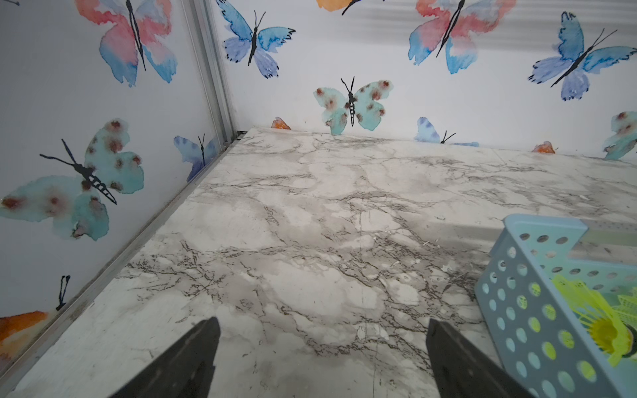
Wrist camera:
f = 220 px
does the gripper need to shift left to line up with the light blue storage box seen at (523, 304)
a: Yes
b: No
b: No
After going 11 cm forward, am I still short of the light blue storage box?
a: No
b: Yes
a: No
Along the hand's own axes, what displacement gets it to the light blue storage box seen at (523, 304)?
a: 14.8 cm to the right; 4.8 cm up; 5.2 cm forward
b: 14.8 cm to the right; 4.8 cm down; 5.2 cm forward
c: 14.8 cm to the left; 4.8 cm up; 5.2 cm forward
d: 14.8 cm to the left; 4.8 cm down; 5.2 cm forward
b: 14.8 cm to the right; 4.8 cm down; 5.2 cm forward
